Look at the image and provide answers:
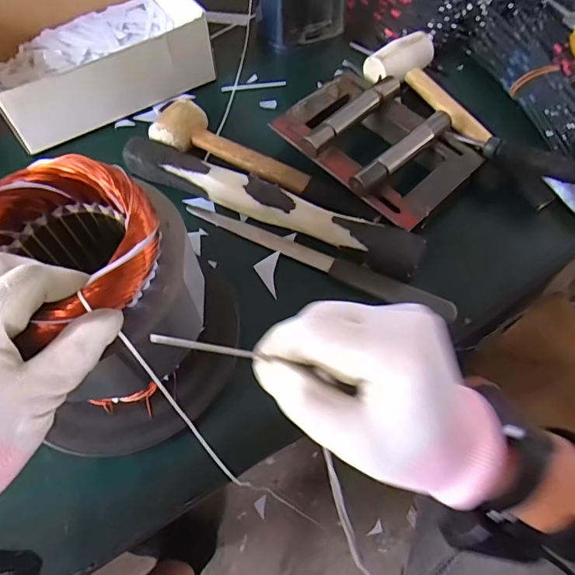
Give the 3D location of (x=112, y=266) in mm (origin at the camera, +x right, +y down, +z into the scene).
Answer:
(-102, -12, 265)

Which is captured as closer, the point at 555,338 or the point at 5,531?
the point at 5,531

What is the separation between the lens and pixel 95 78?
49.4 centimetres

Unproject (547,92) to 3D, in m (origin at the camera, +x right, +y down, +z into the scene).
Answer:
(0.294, -0.221, 0.515)

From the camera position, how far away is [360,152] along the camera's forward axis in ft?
1.814

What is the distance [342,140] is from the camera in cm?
55.9

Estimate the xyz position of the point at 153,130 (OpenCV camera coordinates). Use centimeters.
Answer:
(-14.1, -16.5, 47.9)

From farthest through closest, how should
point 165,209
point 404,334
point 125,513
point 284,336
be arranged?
point 125,513 → point 165,209 → point 284,336 → point 404,334

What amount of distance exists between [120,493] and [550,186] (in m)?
0.493

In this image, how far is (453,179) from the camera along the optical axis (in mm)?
468

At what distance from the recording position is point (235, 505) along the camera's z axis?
1020 millimetres

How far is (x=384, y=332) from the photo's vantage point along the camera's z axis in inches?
7.99

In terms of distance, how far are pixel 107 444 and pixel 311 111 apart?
0.387 m

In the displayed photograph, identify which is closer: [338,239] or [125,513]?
[125,513]

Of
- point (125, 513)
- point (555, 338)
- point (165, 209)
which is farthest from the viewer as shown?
point (555, 338)

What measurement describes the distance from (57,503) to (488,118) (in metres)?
0.581

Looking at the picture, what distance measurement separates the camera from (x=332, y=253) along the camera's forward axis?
17.58 inches

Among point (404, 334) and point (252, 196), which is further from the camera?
point (252, 196)

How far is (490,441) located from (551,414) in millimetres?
882

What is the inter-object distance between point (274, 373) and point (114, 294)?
117 millimetres

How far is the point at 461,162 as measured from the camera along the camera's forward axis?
47.4 cm

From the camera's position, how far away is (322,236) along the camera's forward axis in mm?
437

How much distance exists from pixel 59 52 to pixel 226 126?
8.57 inches
